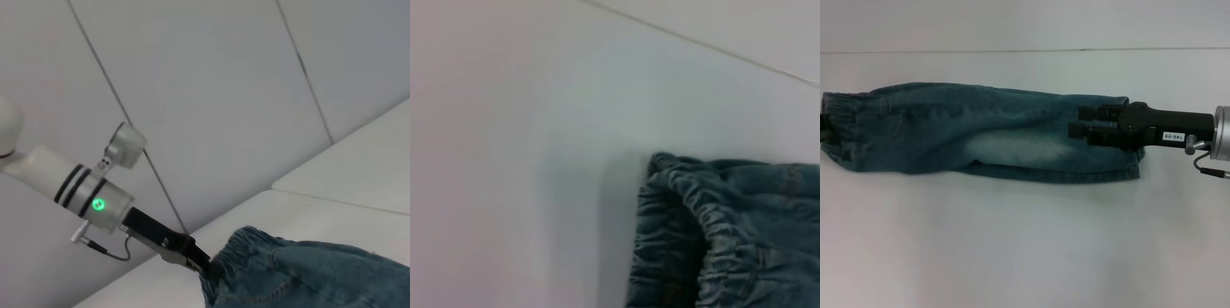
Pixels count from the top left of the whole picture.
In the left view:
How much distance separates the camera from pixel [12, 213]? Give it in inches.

30.7 in

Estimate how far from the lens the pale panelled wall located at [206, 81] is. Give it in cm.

86.7 cm

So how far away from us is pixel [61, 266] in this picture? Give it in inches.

32.1 in

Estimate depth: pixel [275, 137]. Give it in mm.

931 mm

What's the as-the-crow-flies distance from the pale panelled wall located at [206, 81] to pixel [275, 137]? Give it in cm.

19.8 cm

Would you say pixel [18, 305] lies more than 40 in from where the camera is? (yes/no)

No

